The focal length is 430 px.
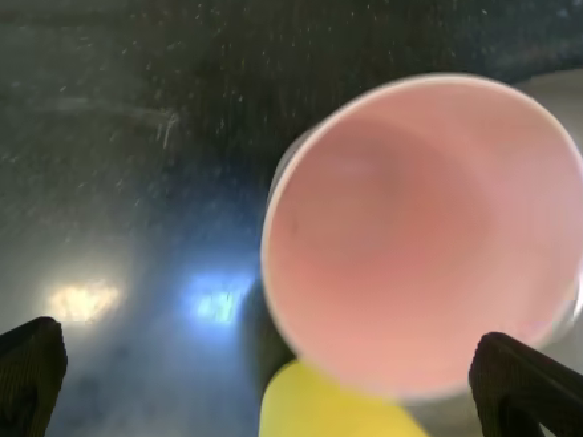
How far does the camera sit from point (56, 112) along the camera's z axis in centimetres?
15.4

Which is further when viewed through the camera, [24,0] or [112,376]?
[112,376]

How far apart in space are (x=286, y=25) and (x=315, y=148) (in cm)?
4.8

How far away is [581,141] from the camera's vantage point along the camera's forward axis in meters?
0.202

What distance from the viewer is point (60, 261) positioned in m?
0.166

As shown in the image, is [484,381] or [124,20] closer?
[484,381]

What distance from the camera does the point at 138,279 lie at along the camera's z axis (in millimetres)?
174

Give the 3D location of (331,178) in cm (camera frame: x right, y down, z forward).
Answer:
(1.6, -1.6, 17.7)

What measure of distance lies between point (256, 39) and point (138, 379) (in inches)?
5.95

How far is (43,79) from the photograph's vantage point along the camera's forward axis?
5.93 inches

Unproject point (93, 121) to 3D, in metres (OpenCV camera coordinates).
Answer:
(-0.076, -0.037, 0.158)

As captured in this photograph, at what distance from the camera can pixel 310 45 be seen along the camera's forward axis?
169 millimetres

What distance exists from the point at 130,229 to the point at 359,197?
0.309 ft

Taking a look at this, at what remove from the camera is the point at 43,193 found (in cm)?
15.9

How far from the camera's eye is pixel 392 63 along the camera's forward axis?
17.7cm

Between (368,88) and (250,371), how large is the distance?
13.2 centimetres

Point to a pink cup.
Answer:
[428, 234]

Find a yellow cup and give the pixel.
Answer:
(348, 413)

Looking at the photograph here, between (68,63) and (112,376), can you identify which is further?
(112,376)
